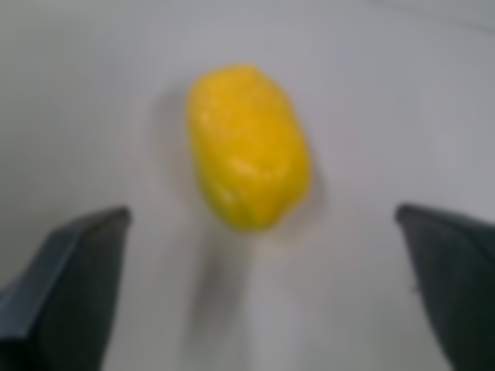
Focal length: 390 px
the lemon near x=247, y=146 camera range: 145 millimetres.
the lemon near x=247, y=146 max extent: 70 millimetres.
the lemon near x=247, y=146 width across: 45 millimetres.
